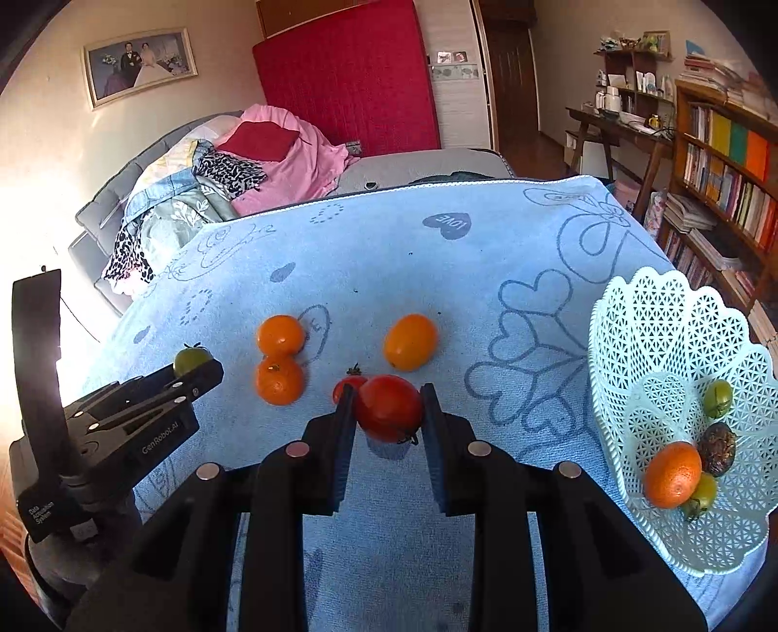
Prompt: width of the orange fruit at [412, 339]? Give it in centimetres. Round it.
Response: About 4 cm

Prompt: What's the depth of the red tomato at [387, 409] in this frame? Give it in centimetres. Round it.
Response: About 11 cm

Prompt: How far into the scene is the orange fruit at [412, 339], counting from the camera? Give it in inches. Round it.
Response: About 8 in

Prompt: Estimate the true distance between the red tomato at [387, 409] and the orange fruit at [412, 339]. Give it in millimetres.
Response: About 102 mm

